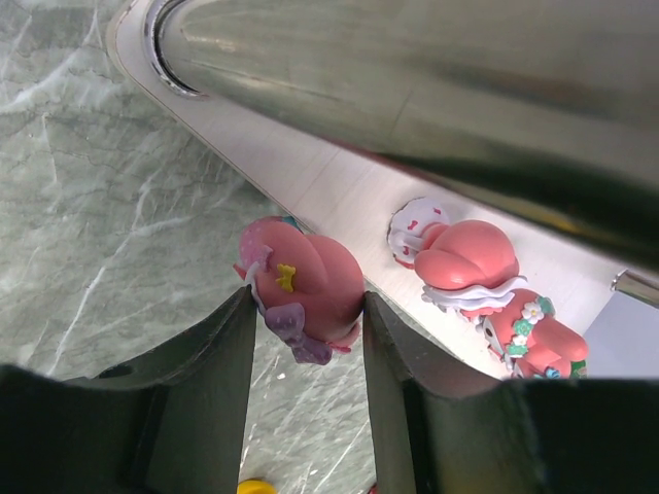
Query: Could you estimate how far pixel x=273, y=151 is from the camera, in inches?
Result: 5.8 in
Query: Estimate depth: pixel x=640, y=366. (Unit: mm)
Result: 627 mm
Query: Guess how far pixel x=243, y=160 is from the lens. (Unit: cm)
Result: 14.2 cm
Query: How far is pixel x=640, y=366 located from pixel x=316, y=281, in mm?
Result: 723 mm
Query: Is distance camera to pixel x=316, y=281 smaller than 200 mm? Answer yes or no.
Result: yes
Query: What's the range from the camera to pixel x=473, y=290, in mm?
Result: 159 mm
